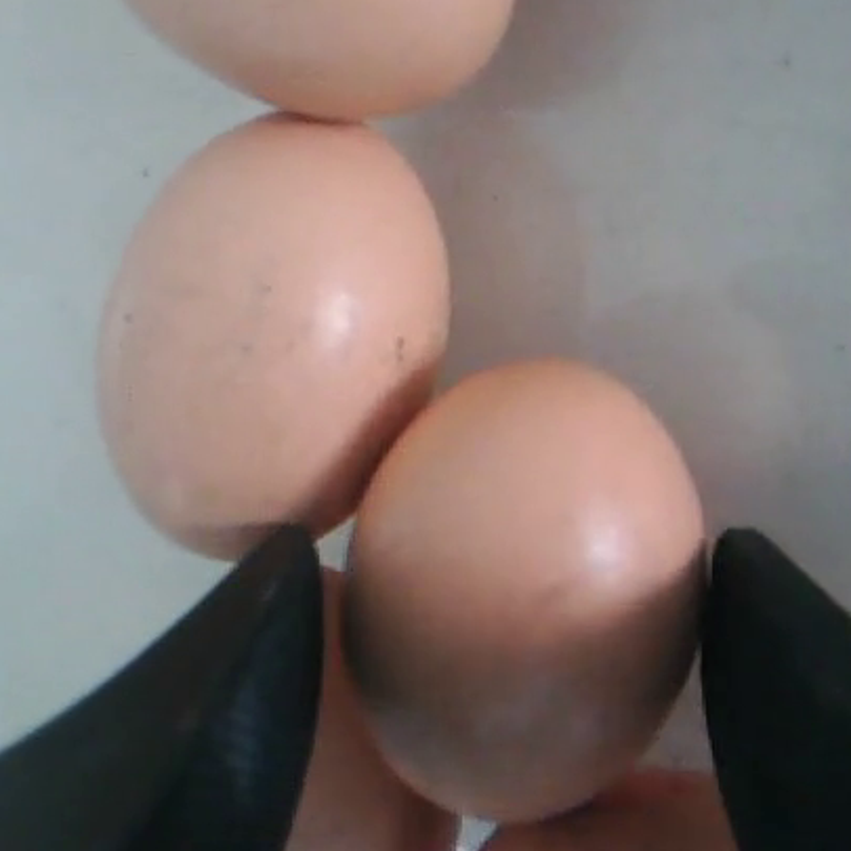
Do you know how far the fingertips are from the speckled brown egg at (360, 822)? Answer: 3.1 cm
